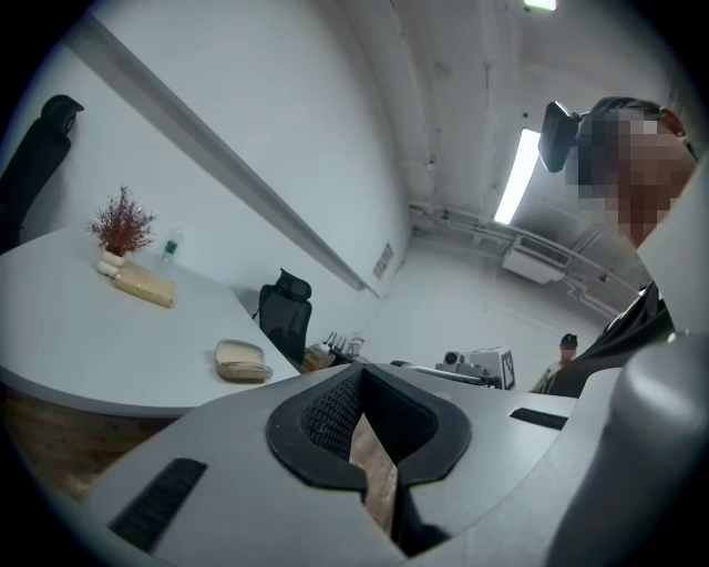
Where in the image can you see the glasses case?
[242, 362]

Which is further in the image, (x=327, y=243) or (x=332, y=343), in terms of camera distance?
(x=332, y=343)

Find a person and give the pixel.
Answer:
(568, 350)

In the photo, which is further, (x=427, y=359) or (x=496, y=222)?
(x=427, y=359)

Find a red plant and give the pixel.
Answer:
[119,225]

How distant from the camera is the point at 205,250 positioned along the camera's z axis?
849mm

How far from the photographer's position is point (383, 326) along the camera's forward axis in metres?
2.992

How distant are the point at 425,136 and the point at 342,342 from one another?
2.854 meters

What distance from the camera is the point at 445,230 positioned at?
9.556ft

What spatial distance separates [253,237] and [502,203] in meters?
2.459

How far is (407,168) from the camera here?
2.027 meters

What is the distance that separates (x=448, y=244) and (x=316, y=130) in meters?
2.962

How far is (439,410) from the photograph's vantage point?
0.169 feet

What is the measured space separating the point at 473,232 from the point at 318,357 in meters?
3.072

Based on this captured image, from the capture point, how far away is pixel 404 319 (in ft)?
9.494

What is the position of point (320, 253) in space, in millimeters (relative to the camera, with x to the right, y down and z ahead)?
(-409, -304, 1721)

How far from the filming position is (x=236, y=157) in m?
0.704

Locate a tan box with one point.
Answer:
[145,287]

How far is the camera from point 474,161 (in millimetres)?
1553

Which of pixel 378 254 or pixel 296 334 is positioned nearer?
pixel 296 334

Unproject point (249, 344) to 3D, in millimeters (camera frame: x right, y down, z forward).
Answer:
(-356, 205, 469)
